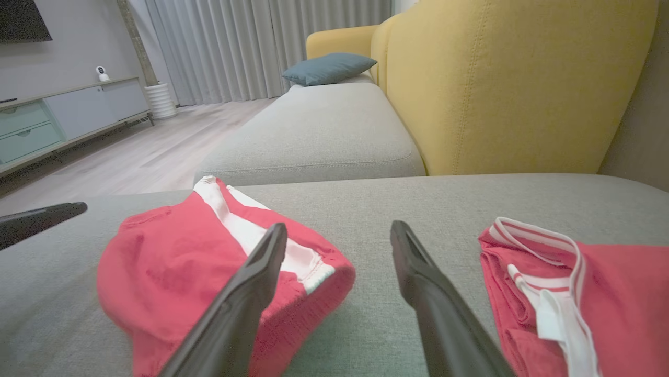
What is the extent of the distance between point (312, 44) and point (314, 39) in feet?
0.194

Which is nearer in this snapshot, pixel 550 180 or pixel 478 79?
pixel 550 180

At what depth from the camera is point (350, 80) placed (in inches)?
63.38

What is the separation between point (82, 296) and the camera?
0.758ft

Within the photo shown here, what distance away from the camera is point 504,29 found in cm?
36.9

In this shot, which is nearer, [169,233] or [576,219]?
[169,233]

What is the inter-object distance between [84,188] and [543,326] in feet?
6.729

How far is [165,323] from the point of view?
0.140 metres

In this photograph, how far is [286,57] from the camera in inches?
129.14

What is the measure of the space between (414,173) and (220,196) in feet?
1.375

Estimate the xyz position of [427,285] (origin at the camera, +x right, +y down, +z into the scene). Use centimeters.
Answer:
(2.7, 2.2, 7.5)

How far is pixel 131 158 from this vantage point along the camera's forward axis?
71.53 inches

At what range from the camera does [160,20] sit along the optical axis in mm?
3117

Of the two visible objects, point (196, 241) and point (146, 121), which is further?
point (146, 121)

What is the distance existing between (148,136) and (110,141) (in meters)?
0.371

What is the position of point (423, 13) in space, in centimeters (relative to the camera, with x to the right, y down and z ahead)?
(22.9, -50.9, 65.5)

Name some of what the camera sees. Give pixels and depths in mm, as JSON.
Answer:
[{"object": "yellow backrest", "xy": [502, 84], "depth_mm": 403}, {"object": "garment", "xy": [177, 267], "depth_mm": 178}]

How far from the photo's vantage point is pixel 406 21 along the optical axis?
0.875m
